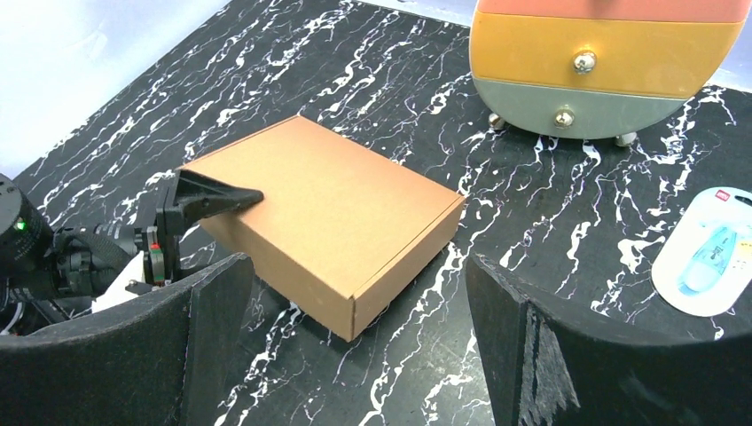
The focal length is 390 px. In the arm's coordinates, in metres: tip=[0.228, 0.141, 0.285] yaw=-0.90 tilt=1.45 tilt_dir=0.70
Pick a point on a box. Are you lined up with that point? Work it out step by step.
Box: pixel (353, 221)
Spot straight below the gripper: (419, 383)
Offset right in the image ≈ -0.046 m
Offset up in the image ≈ 0.132 m
Image right, in the arm's axes = (cos(yaw), sin(yaw)) = (cos(-0.90), sin(-0.90)) = (0.622, -0.783)
Image up, in the arm's axes = (-sin(yaw), cos(yaw)) = (0.783, 0.622)
Move = offset right × image right + offset up × image up = -0.046 × (0.622, -0.783) + 0.132 × (0.783, 0.622) = (0.075, 0.118) m
New position = tip + move = (0.228, 0.141) + (0.075, 0.118) = (0.303, 0.259) m
Length of the move = √(0.075² + 0.118²) = 0.140 m
Lined up (within 0.02 m)? 0.140 ≥ 0.02, so no
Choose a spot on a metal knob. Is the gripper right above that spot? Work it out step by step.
Metal knob: pixel (586, 58)
Spot straight below the gripper: (419, 383)
Offset right in the image ≈ 0.192 m
Offset up in the image ≈ 0.260 m
Image right, in the arm's axes = (cos(yaw), sin(yaw)) = (cos(-0.90), sin(-0.90)) = (0.622, -0.783)
Image up, in the arm's axes = (-sin(yaw), cos(yaw)) = (0.783, 0.622)
Move = offset right × image right + offset up × image up = 0.192 × (0.622, -0.783) + 0.260 × (0.783, 0.622) = (0.323, 0.011) m
New position = tip + move = (0.228, 0.141) + (0.323, 0.011) = (0.551, 0.152) m
Length of the move = √(0.323² + 0.011²) = 0.323 m
Lined up (within 0.02 m)? 0.323 ≥ 0.02, so no
